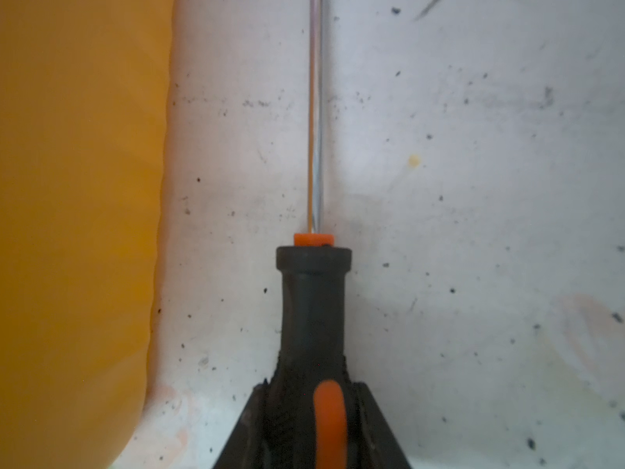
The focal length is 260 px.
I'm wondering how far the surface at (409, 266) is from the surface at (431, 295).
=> 1.3 centimeters.
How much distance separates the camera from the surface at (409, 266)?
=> 9.7 centimeters.
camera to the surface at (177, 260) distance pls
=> 10.8 centimeters.
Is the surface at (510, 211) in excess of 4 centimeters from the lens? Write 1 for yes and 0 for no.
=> 1
